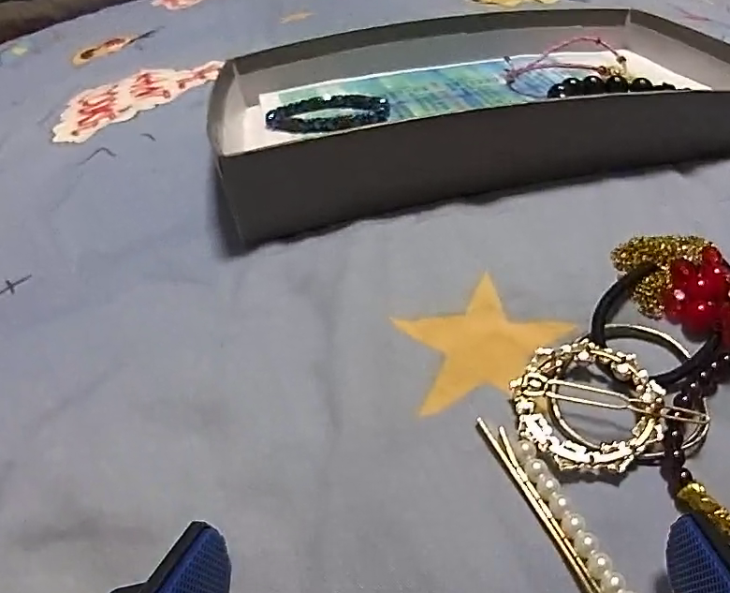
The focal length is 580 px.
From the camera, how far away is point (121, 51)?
0.592 m

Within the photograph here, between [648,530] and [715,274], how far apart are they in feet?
0.292

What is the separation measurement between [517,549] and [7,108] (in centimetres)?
60.2

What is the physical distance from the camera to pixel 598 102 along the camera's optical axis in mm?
201

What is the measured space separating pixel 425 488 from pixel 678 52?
35.3cm

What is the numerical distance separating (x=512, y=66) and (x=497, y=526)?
1.054 feet

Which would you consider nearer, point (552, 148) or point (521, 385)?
point (521, 385)

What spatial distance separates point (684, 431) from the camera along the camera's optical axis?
0.420 ft

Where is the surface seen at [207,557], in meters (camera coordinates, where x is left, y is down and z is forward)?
(0.032, 0.049, 0.101)

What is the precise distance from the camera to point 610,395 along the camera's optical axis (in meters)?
0.140

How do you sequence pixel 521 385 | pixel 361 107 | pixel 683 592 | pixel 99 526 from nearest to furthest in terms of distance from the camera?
pixel 683 592 → pixel 99 526 → pixel 521 385 → pixel 361 107

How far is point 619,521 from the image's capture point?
0.115 meters

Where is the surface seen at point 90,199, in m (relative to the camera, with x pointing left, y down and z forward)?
(0.142, -0.053, 0.271)

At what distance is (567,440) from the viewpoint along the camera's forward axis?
0.432ft

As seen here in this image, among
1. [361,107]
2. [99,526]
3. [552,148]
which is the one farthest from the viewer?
[361,107]

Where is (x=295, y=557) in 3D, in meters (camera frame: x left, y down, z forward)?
(0.016, 0.055, 0.114)

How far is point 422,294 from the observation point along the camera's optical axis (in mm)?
172

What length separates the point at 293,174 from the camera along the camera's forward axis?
7.78 inches

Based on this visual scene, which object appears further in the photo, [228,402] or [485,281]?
[485,281]

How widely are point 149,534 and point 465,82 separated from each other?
30.6 cm

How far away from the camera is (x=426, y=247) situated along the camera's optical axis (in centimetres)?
19.0

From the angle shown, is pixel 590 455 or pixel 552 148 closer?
pixel 590 455

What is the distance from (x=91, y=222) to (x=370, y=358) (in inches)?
6.78
